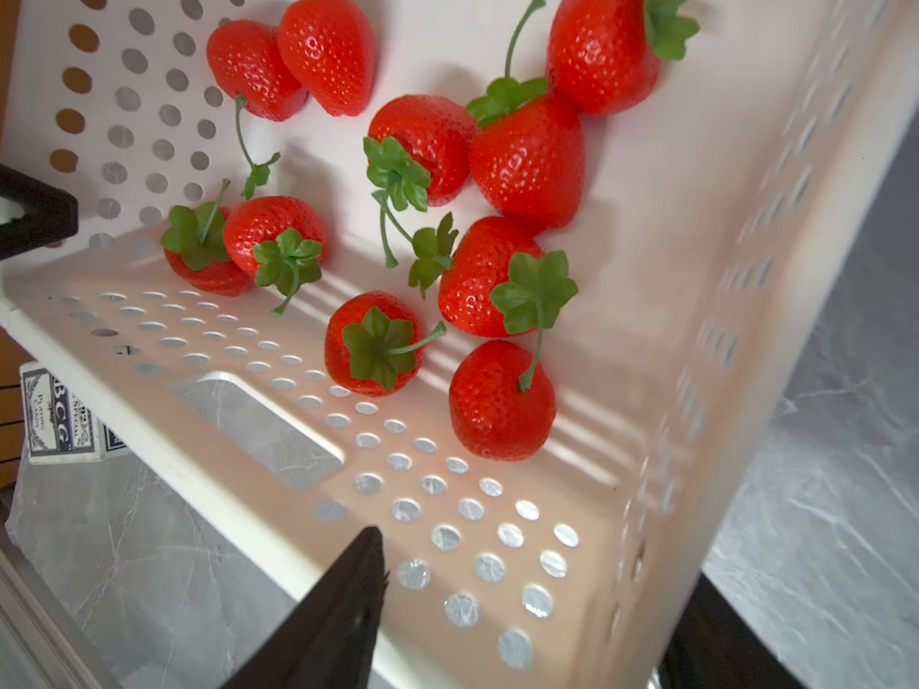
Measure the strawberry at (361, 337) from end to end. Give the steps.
Real span ≈ 3.8 cm
Edge pixels: (330, 321), (419, 369)
Span in the image = sqrt((419 - 330)^2 + (369 - 321)^2) = 101 px
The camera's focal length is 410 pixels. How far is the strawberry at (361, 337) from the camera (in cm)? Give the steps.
Distance = focal length * real span / span in the image = 410 * 3.8 / 101 = 15.4 cm
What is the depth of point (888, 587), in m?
0.12
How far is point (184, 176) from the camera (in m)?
0.20
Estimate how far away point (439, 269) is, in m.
0.16
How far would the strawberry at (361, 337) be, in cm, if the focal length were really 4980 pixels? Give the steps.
Distance = focal length * real span / span in the image = 4980 * 3.8 / 101 = 187.4 cm
